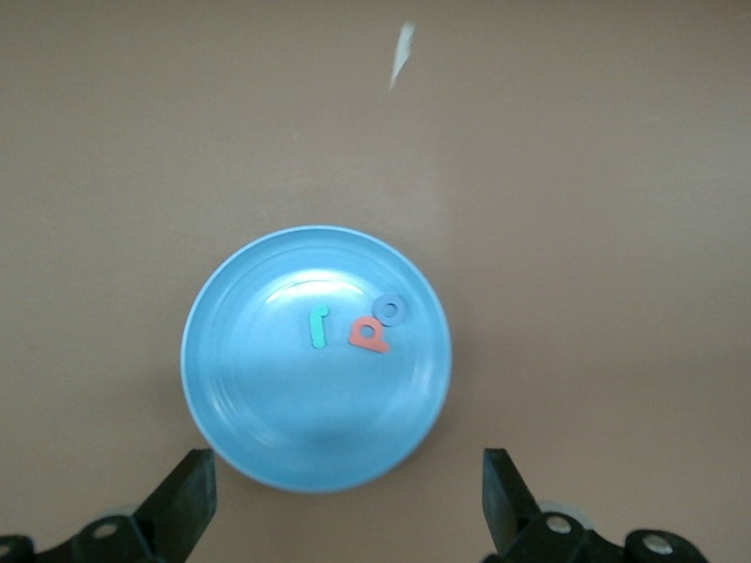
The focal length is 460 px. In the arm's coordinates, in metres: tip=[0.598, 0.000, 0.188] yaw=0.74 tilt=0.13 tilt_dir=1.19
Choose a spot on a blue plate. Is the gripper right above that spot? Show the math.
Blue plate: pixel (313, 395)
Spot straight below the gripper: (338, 358)
Offset right in the picture ≈ -0.020 m
Offset up in the picture ≈ -0.028 m
Picture right, in the arm's axes = (cos(yaw), sin(yaw)) = (cos(0.74), sin(0.74)) = (0.738, 0.674)
Picture up, in the arm's axes = (-sin(yaw), cos(yaw)) = (-0.674, 0.738)
Move = offset right × picture right + offset up × picture up = -0.020 × (0.738, 0.674) + (-0.028) × (-0.674, 0.738) = (0.004, -0.034) m
New position = tip + move = (0.598, 0.000) + (0.004, -0.034) = (0.602, -0.034) m
Distance to move = √(0.004² + (-0.034)²) = 0.034 m
Lined up (within 0.02 m)? 0.034 ≥ 0.02, so no
